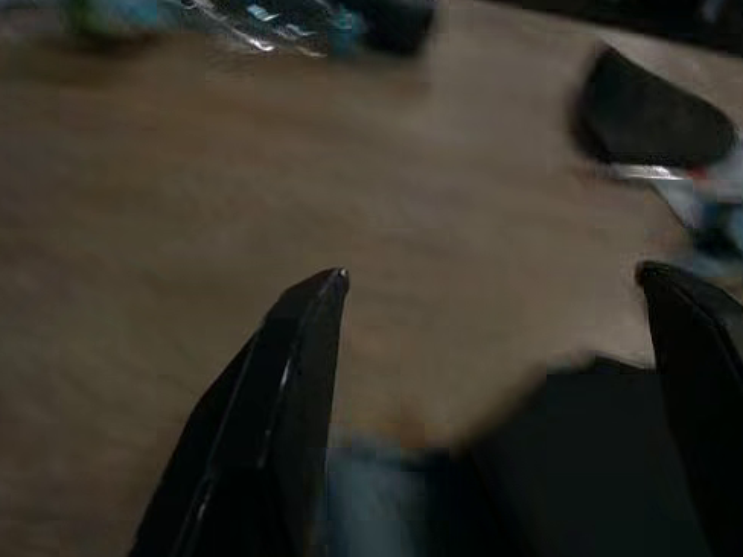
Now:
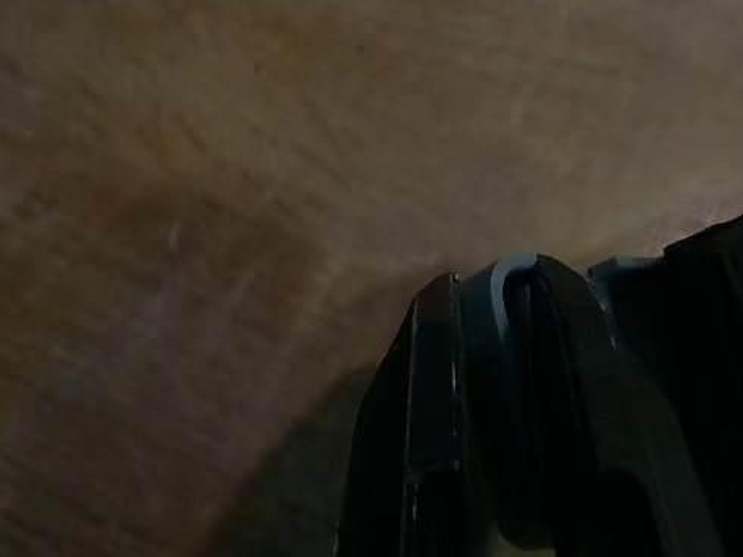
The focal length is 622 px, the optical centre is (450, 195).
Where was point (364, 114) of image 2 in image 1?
hidden
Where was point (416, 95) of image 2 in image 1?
hidden
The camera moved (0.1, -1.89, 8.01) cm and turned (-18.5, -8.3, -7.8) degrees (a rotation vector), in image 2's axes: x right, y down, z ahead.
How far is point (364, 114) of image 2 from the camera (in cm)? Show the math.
In image 1: hidden, so can't triangulate
Depth by eye ≈ 16.1 cm
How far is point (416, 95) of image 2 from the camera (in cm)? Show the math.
In image 1: hidden, so can't triangulate
Depth by eye ≈ 16.8 cm
